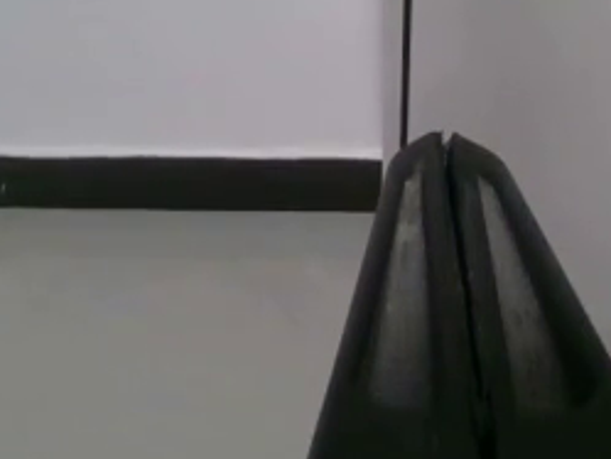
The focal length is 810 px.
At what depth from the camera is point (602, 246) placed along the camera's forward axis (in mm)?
434

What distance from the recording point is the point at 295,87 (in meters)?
0.673

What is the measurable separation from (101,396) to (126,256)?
0.134 metres

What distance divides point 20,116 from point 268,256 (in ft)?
0.815

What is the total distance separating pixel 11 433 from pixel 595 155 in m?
0.511

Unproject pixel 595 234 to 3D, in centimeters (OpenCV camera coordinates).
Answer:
(16.0, 0.3, 42.8)

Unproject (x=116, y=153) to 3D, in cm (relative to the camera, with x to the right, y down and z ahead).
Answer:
(-16.9, -6.9, 73.6)

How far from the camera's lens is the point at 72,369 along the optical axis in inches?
27.31

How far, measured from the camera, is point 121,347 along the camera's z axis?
701 mm

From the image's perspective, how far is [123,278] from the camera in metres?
0.740

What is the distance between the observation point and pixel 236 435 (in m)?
0.650

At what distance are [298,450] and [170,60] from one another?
1.084 feet

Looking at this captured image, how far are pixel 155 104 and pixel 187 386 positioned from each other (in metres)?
0.240

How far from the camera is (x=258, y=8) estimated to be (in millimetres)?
621

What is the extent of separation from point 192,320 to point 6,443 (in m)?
0.173

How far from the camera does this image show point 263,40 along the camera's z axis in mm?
641

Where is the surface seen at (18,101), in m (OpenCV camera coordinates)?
(-0.245, -0.110, 0.706)

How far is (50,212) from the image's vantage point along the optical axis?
785 millimetres
